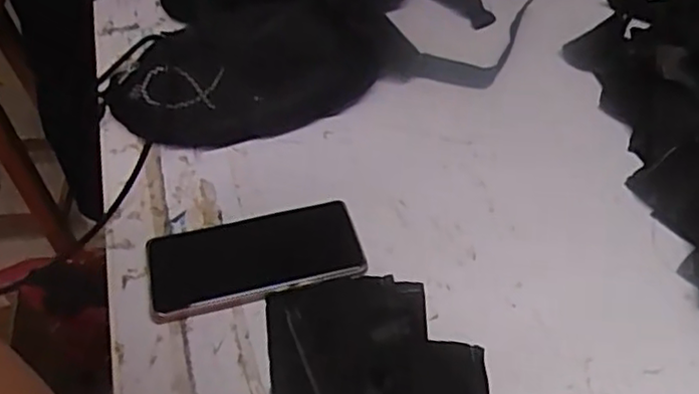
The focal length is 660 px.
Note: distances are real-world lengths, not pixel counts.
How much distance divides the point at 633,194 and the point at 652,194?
16 mm

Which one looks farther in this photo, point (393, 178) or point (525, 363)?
point (393, 178)

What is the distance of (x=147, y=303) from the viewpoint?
1.617ft

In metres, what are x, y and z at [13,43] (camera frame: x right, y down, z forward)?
(-0.650, -0.296, 1.280)

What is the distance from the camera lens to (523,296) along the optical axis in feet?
1.63

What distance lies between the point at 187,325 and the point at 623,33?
21.75 inches

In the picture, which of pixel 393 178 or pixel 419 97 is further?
pixel 419 97

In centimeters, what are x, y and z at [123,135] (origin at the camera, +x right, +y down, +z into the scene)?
(-21.4, -5.8, 62.4)

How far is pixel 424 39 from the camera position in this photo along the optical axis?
731mm

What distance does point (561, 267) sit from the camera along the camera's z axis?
51.7 centimetres

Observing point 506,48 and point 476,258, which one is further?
point 506,48

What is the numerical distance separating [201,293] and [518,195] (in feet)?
0.91

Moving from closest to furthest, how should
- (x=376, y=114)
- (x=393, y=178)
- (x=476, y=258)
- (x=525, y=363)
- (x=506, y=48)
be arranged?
(x=525, y=363) → (x=476, y=258) → (x=393, y=178) → (x=376, y=114) → (x=506, y=48)

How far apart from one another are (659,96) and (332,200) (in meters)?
0.32

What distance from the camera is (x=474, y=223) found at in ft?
1.78

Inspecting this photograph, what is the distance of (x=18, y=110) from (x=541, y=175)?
1151 mm

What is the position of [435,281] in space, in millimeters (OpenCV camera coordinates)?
(65, 65, 504)

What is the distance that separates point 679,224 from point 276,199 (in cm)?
32.8

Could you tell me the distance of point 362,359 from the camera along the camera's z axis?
0.45 meters

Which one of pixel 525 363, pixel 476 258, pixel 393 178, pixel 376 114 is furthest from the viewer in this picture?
pixel 376 114

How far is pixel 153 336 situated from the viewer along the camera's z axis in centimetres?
47.8

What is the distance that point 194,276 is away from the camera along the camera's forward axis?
0.49 m

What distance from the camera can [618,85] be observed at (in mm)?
653
